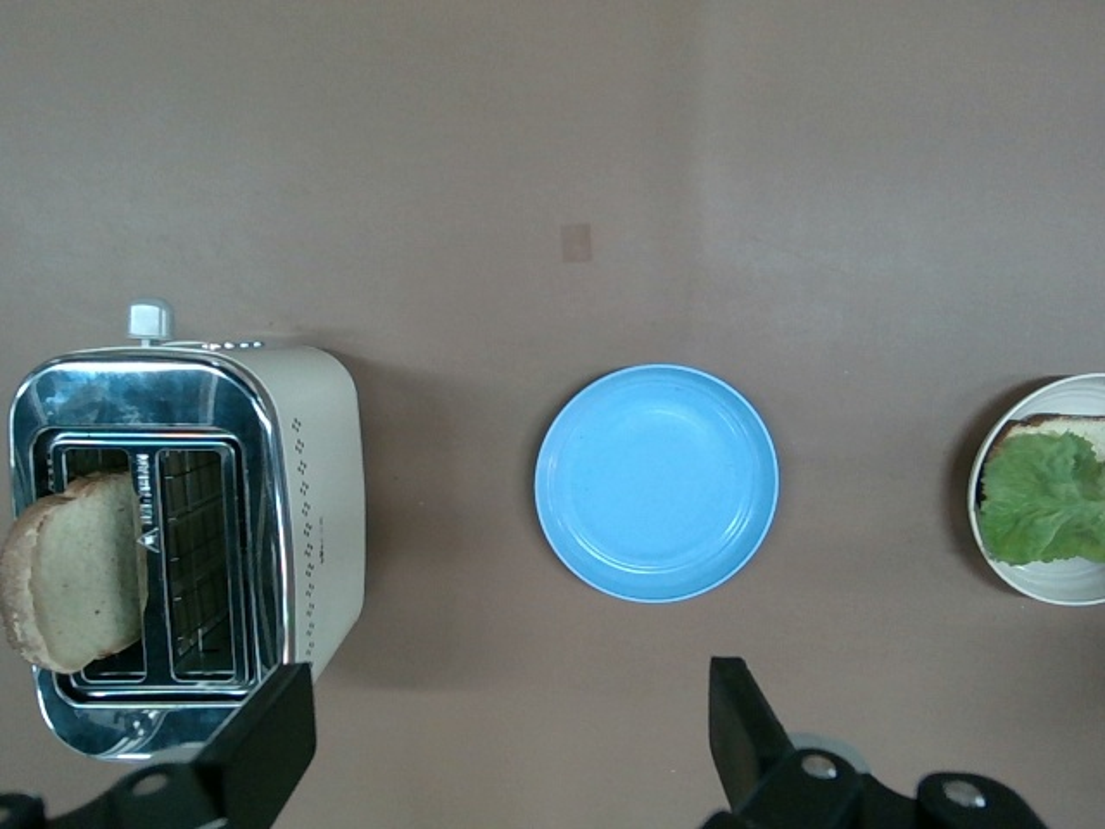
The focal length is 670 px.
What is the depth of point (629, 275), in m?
0.543
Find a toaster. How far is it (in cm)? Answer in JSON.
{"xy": [235, 436], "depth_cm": 37.2}
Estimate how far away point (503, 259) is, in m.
0.540
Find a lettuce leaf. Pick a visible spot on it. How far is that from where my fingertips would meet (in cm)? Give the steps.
Where the fingertips would meet: at (516, 675), depth ~ 16.4 cm
Lettuce leaf: at (1041, 513), depth ~ 55.1 cm
Forward = object depth - fingertip depth = 55.1 - 16.4 = 38.7 cm
Right of the fingertips ~ 41.3 cm
Down from the fingertips ~ 1.4 cm
Straight-line distance = sqrt(forward**2 + right**2 + down**2) = sqrt(38.7**2 + 41.3**2 + 1.4**2) = 56.6 cm
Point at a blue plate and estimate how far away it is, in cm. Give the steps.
Position in the image: (658, 465)
Edges: (536, 483), (777, 483)
Size in the image = 777 - 536 = 241 px
Actual size ~ 19.8 cm
Distance from the camera = focal length * actual size / size in the image = 670 * 19.8 / 241 = 55.0 cm
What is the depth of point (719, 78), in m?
0.523
